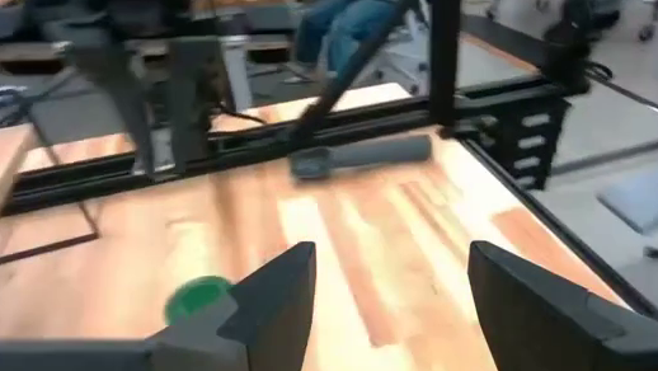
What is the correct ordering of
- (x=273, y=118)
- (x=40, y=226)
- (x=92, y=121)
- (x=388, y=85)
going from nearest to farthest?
(x=40, y=226)
(x=273, y=118)
(x=388, y=85)
(x=92, y=121)

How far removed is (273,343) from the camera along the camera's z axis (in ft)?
0.225

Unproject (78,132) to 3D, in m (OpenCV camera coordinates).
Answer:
(-1.535, -0.323, 2.642)

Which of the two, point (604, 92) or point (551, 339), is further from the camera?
point (604, 92)

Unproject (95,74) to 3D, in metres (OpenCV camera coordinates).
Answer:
(-0.134, -0.064, 0.248)

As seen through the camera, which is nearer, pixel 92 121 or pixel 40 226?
pixel 40 226

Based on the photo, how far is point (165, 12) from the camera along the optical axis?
0.260m

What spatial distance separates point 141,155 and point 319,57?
2.834 meters

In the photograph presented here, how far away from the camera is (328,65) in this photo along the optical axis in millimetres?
2847

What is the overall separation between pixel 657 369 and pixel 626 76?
3.159 metres

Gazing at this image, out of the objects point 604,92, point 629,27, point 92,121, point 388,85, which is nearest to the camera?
point 388,85

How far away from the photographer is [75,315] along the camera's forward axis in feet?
1.350

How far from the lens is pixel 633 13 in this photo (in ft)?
10.783

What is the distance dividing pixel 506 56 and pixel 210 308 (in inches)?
122.76

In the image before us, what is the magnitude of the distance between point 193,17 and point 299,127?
1.073 ft

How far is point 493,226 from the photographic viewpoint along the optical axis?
0.444 metres

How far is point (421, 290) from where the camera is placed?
0.386m

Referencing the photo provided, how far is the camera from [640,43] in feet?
9.596

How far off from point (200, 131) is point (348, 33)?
2173 millimetres

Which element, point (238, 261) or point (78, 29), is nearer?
point (78, 29)

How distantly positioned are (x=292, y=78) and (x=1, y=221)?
8.830ft

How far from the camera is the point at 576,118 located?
2.089 metres

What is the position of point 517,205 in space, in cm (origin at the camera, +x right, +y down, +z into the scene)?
(22.2, 2.3, 46.7)
